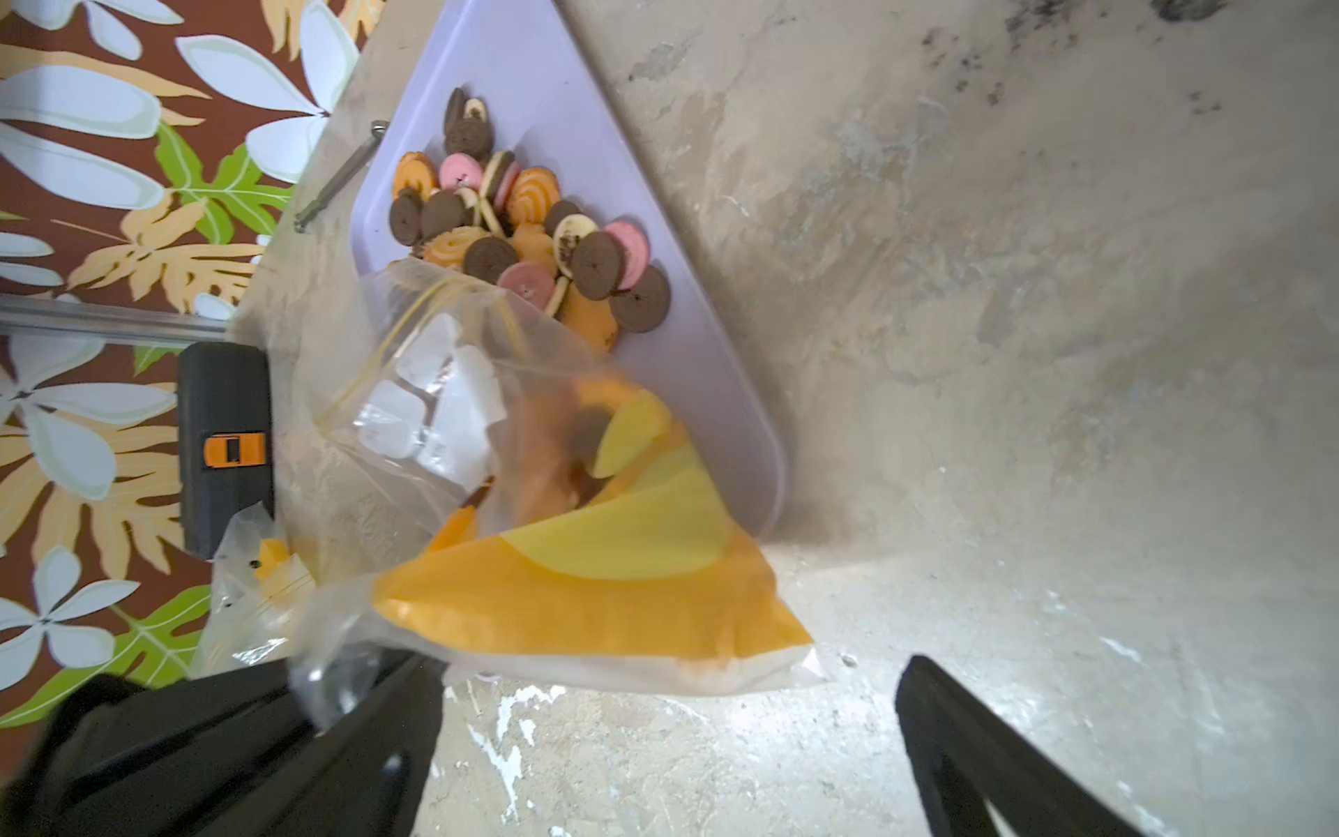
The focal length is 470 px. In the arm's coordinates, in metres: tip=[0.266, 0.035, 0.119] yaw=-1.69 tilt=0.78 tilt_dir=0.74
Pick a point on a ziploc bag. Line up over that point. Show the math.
Ziploc bag: pixel (602, 556)
Going straight down, the gripper lands at: (840, 561)
Offset right in the picture ≈ -0.039 m
Offset up in the picture ≈ 0.013 m
Picture right, in the arm's axes = (cos(yaw), sin(yaw)) = (cos(-1.69), sin(-1.69)) = (-0.119, -0.993)
Picture up, in the arm's axes = (-sin(yaw), cos(yaw)) = (0.993, -0.119)
Move = offset right * picture right + offset up * picture up = -0.039 * (-0.119, -0.993) + 0.013 * (0.993, -0.119) = (0.018, 0.037) m
New position = tip + move = (0.266, 0.035) + (0.018, 0.037) = (0.284, 0.072) m
Distance to move = sqrt(0.018^2 + 0.037^2) = 0.041 m
Lined up before the move (within 0.02 m)? 0.041 >= 0.02, so no
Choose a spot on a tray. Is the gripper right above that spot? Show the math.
Tray: pixel (504, 50)
Going straight down, the gripper lands at: (840, 561)
Offset right in the picture ≈ -0.202 m
Offset up in the picture ≈ 0.269 m
Picture right, in the arm's axes = (cos(yaw), sin(yaw)) = (cos(-1.69), sin(-1.69)) = (-0.119, -0.993)
Picture up, in the arm's axes = (-sin(yaw), cos(yaw)) = (0.993, -0.119)
Move = offset right * picture right + offset up * picture up = -0.202 * (-0.119, -0.993) + 0.269 * (0.993, -0.119) = (0.291, 0.169) m
New position = tip + move = (0.266, 0.035) + (0.291, 0.169) = (0.557, 0.204) m
Distance to move = sqrt(0.291^2 + 0.169^2) = 0.337 m
Lined up (within 0.02 m)? 0.337 >= 0.02, so no
